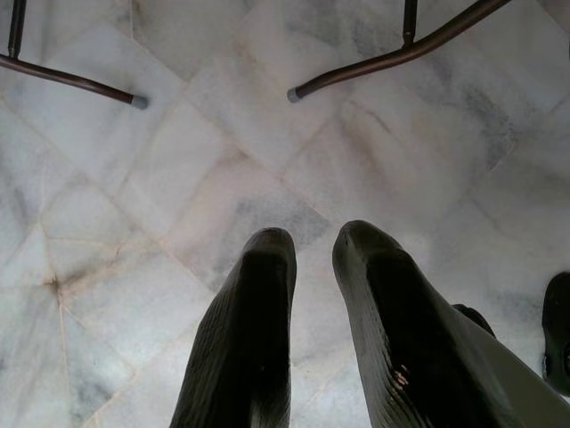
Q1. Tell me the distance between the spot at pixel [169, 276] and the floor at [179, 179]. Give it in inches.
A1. 7.5

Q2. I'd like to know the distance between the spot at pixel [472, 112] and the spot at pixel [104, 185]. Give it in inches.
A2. 28.5

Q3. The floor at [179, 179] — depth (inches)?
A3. 27.9

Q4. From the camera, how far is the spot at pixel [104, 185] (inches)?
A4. 29.1

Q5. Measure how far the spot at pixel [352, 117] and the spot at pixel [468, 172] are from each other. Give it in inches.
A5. 8.9

